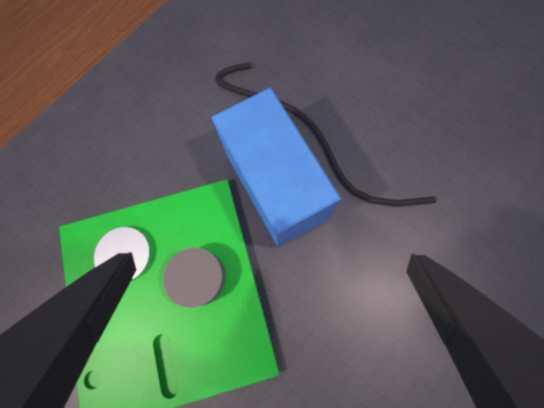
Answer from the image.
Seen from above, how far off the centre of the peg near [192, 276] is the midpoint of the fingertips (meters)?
0.062 meters

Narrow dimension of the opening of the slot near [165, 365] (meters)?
0.013 meters

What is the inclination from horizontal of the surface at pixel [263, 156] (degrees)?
0 degrees

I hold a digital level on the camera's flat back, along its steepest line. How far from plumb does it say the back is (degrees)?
75 degrees

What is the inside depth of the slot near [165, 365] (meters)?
0.006 meters

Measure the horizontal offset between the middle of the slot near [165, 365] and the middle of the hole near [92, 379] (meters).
0.055 meters

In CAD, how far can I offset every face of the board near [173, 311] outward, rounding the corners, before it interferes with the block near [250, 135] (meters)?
0.010 meters

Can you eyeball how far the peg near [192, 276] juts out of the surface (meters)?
0.020 meters

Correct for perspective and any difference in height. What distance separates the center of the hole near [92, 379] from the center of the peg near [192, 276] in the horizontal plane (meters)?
0.106 meters

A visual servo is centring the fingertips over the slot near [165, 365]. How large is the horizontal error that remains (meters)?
0.106 meters

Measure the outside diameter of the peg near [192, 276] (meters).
0.043 meters

